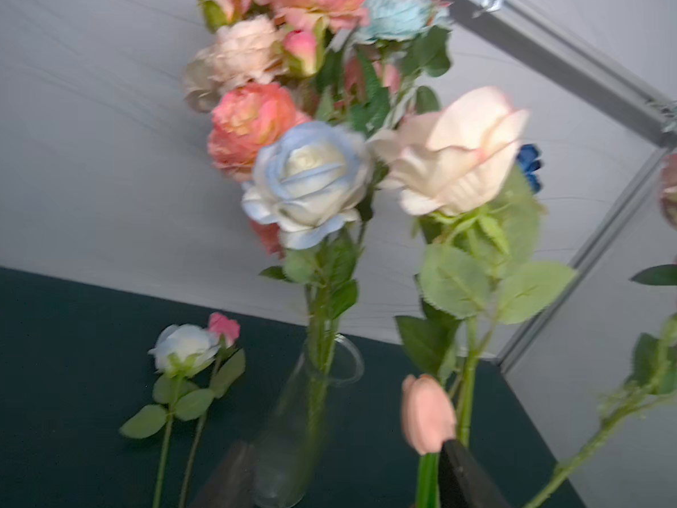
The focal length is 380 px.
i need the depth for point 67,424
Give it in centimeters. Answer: 43.2
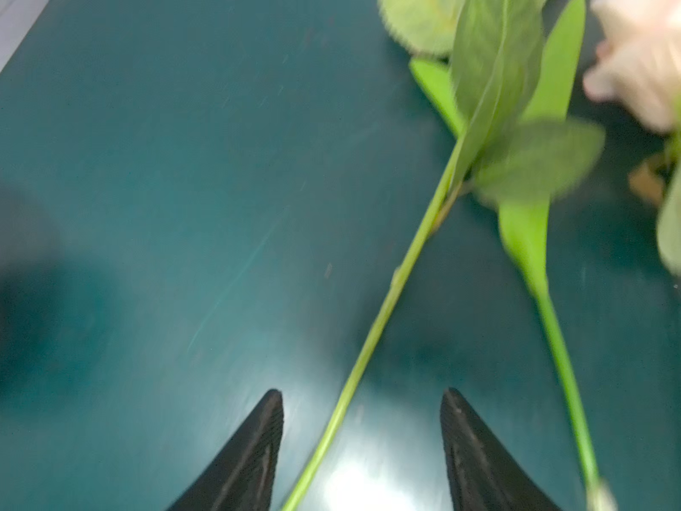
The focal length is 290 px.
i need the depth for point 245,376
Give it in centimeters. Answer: 14.6
